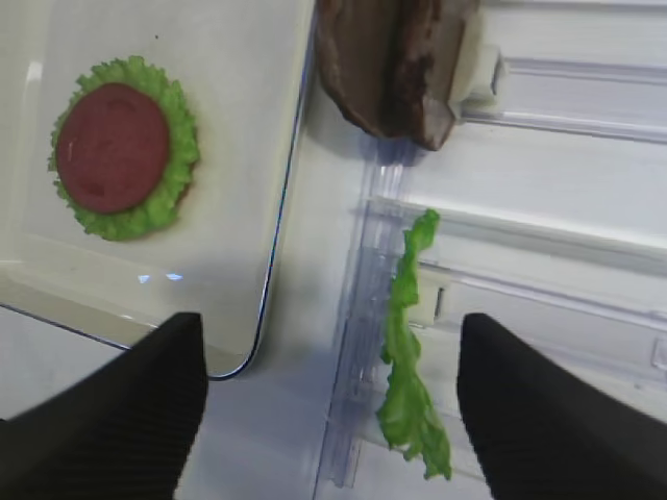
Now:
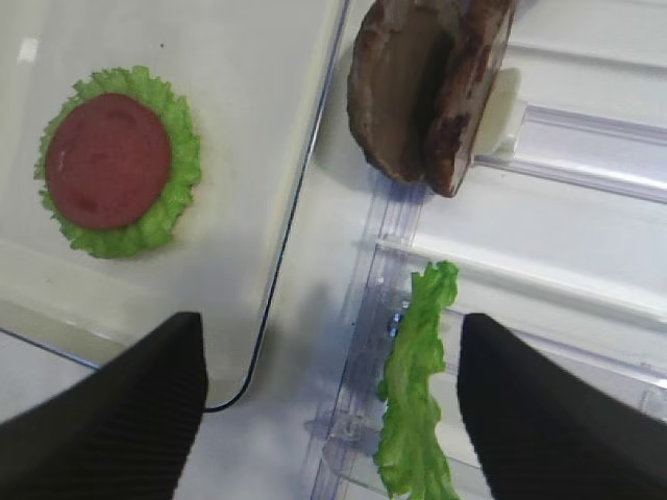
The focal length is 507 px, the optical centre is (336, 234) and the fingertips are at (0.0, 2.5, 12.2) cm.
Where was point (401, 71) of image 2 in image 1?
[367, 24]
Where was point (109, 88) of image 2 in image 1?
[109, 78]
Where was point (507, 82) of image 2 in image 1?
[474, 27]
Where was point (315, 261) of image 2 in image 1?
[315, 234]
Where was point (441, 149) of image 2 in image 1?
[408, 93]
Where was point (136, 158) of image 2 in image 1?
[137, 143]
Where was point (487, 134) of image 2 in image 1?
[460, 82]
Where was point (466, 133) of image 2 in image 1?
[433, 77]
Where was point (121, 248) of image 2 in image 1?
[130, 229]
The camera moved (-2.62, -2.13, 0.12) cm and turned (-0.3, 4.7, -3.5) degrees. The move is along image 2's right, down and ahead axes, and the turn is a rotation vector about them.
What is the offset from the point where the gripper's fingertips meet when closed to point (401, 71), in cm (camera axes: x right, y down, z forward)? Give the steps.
Match in image 1: (367, 24)
Lens distortion: small
With the camera's turn undone = (367, 24) rotated by (0.3, -4.7, 3.5) degrees = (338, 22)
Parallax in x = 338 − 401 = -63 px
Pixels from centre = 338 − 336 = 2 px
Depth = (focal length × move right − pixels from centre × move ahead) ÷ parallax = (507 × (-2.62) − 2 × 0.12) ÷ (-63) = (-1328.34 − 0.24) ÷ (-63) = -1328.58 ÷ (-63) = 21.1 cm
Right of the camera = (x − centre x) × depth ÷ focal length = (401 − 336) × 21.1 ÷ 507 = 2.7 cm
Down from the camera = (y − centre y) × depth ÷ focal length = (71 − 234) × 21.1 ÷ 507 = -6.8 cm
From the fingertips = (right, down, depth) − fingertips = (2.7, -6.8, 21.1) − (0.0, 2.5, 12.2) = (2.7, -9.3, 8.9) cm
Is that point where the fingertips would close? no
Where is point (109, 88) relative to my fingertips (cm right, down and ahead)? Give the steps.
Match in image 1: (109, 78)
Lens distortion: small
With the camera's turn undone = (109, 78) rotated by (0.3, -4.7, 3.5) degrees = (67, 53)
Parallax in x = 67 − 109 = -42 px
Pixels from centre = 67 − 336 = -269 px
Depth = (focal length × move right − pixels from centre × move ahead) ÷ parallax = (507 × (-2.62) − (-269) × 0.12) ÷ (-42) = (-1328.34 − (-32.28)) ÷ (-42) = -1296.06 ÷ (-42) = 30.9 cm
Right of the camera ≈ -13.7 cm
Down from the camera ≈ -8.8 cm
From the fingertips = (right, down, depth) − fingertips = (-13.7, -8.8, 30.9) − (0.0, 2.5, 12.2) = (-13.7, -11.3, 18.7) cm
Is that point where the fingertips would close? no
